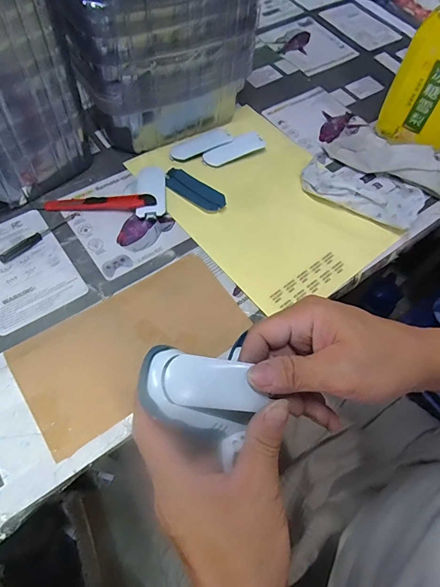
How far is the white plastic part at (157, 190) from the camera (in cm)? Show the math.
Edges: (152, 166), (151, 217)
Real size ≈ 5.9 cm
Size in the image = √((152 − 151)² + (217 − 166)²) = 51 px
Focal length ≈ 370 px
Depth = focal length × real size ÷ size in the image = 370 × 5.9 ÷ 51 = 42.8 cm
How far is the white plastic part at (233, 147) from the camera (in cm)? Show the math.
Edges: (203, 162), (262, 138)
Real size ≈ 8.1 cm
Size in the image = √((262 − 203)² + (162 − 138)²) = 64 px
Depth = focal length × real size ÷ size in the image = 370 × 8.1 ÷ 64 = 46.8 cm
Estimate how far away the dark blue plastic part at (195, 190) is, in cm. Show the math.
Edges: (166, 172), (224, 207)
Real size ≈ 8.1 cm
Size in the image = √((224 − 166)² + (207 − 172)²) = 68 px
Depth = focal length × real size ÷ size in the image = 370 × 8.1 ÷ 68 = 44.1 cm
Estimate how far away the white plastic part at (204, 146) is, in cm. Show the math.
Edges: (170, 158), (229, 134)
Real size ≈ 8.1 cm
Size in the image = √((229 − 170)² + (158 − 134)²) = 64 px
Depth = focal length × real size ÷ size in the image = 370 × 8.1 ÷ 64 = 46.8 cm
